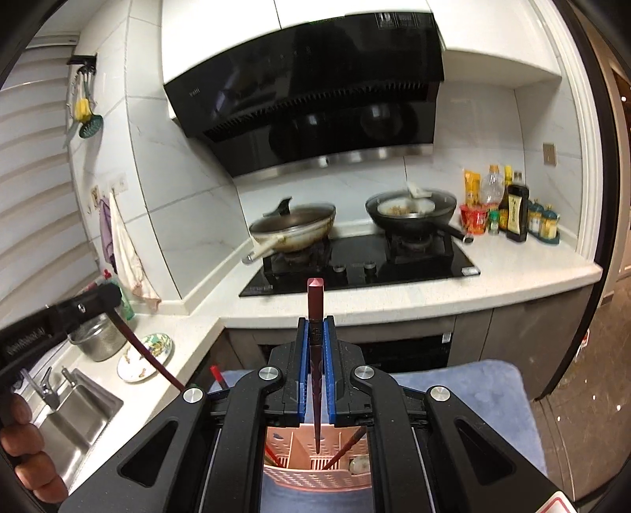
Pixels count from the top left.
Need to know how much deeper the spot at pixel x=399, y=258 is than the spot at pixel x=480, y=367.
A: 15.0 in
B: 29.2 in
Answer: A
i need the depth for the spot at pixel x=480, y=233
A: 32.7 in
B: 21.7 in
Answer: A
Could you estimate how far the spot at pixel x=507, y=198 is from the camera?
A: 13.6 in
B: 6.5 in
C: 28.1 in
Answer: C
Check whether the distance from the camera to the spot at pixel x=379, y=163 exceeds 20 in.
A: No
B: Yes
Answer: B
Tell me how far it is between the spot at pixel x=399, y=258 and the spot at pixel x=379, y=163.
A: 17.8 in
B: 33.6 in
Answer: A
please estimate depth for the spot at pixel x=274, y=198
A: 76.1 in
B: 43.8 in
C: 132.2 in
Answer: B
